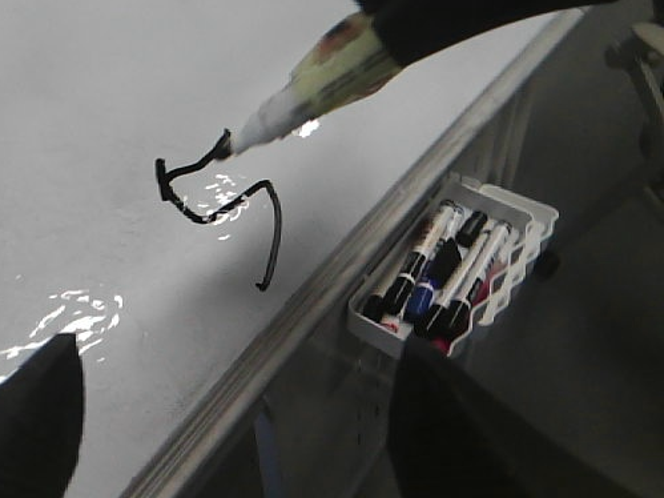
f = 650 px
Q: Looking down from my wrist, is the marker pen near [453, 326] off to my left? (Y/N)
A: N
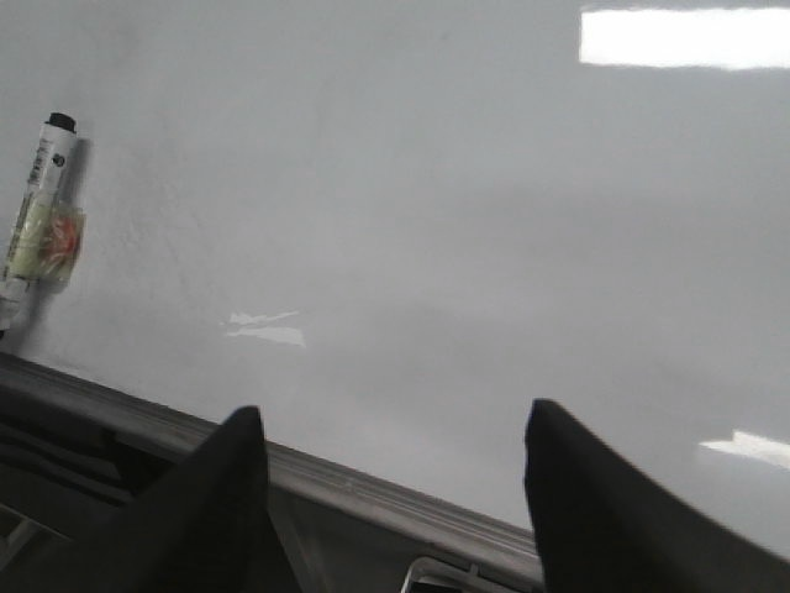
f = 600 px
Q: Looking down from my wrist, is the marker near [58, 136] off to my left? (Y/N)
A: Y
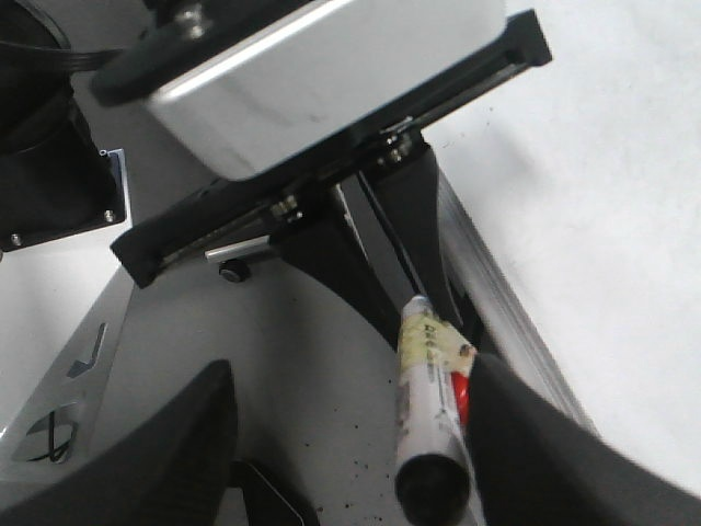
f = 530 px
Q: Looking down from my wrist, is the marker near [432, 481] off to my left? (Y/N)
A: N
